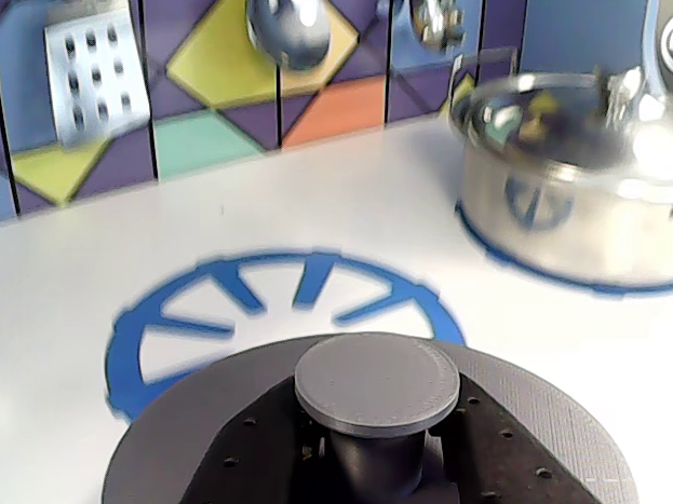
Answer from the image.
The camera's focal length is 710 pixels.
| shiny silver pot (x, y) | (x=577, y=178) |
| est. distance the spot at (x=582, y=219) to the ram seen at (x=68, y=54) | ram not visible |
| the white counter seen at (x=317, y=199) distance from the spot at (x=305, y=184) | 15 millimeters |
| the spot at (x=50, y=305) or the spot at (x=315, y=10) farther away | the spot at (x=315, y=10) |
